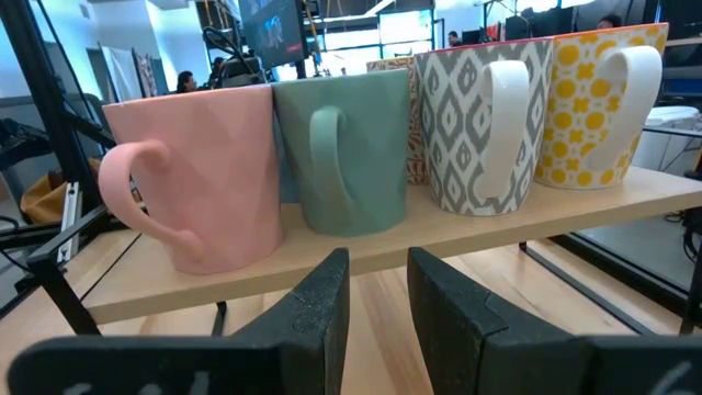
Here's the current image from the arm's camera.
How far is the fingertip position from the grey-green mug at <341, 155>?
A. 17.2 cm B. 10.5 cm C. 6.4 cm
B
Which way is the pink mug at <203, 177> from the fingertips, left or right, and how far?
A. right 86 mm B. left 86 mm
B
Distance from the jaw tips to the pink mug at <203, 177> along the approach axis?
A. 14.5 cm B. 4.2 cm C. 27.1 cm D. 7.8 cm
D
